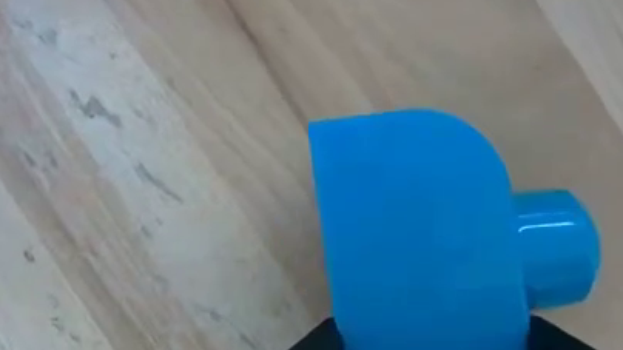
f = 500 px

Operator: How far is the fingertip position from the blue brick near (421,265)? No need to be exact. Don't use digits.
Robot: two centimetres
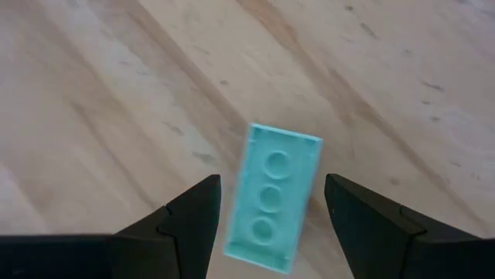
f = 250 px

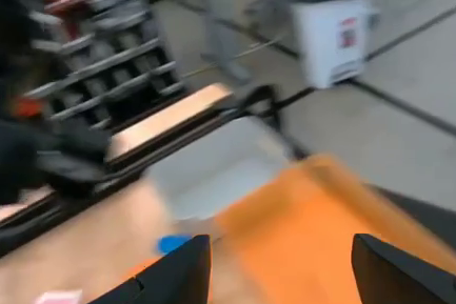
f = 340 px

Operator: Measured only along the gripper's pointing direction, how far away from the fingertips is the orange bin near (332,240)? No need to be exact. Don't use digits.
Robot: thirty-two centimetres
